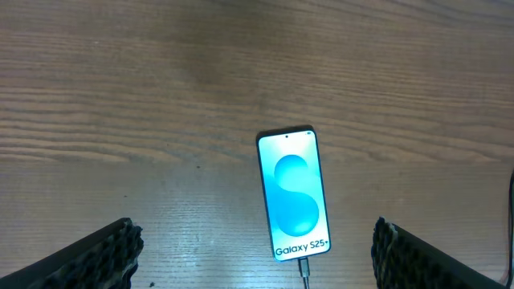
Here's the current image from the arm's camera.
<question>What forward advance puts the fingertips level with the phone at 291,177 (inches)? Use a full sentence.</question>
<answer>To be level with the phone at 291,177, the gripper must still advance 7.8 in.</answer>
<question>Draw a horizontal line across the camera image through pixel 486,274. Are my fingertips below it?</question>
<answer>No.</answer>
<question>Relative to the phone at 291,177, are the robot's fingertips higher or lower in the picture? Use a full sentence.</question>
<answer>In the picture, the robot's fingertips appear lower than the phone at 291,177.</answer>
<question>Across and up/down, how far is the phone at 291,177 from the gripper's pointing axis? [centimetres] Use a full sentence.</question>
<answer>In gripper coordinates, pointing the fingers straight at the phone at 291,177 calls for a shift of 4.0 cm to the right and 10.4 cm down.</answer>
